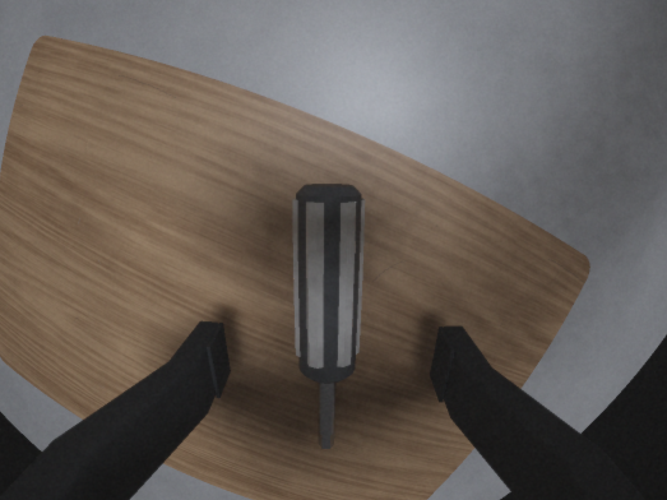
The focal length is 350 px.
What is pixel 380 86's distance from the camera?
0.127 metres

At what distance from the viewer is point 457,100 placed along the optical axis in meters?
0.127

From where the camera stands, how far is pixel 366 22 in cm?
12.0

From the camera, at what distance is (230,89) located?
127 millimetres

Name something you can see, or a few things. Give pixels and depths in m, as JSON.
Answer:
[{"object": "screwdriver", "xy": [328, 290], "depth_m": 0.122}]

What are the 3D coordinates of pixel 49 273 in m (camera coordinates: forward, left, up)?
(0.149, 0.155, -0.013)

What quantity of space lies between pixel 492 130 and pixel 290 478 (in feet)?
0.696

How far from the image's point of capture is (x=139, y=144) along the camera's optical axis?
133mm

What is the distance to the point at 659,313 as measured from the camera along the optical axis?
5.94 inches

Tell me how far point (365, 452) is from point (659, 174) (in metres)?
0.224

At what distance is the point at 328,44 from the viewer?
0.402ft

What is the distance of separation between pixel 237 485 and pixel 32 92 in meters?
0.258

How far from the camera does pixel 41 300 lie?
15.3 cm

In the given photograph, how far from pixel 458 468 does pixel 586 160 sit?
0.184m

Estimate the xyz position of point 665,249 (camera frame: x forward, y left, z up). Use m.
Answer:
(0.141, -0.193, 0.000)
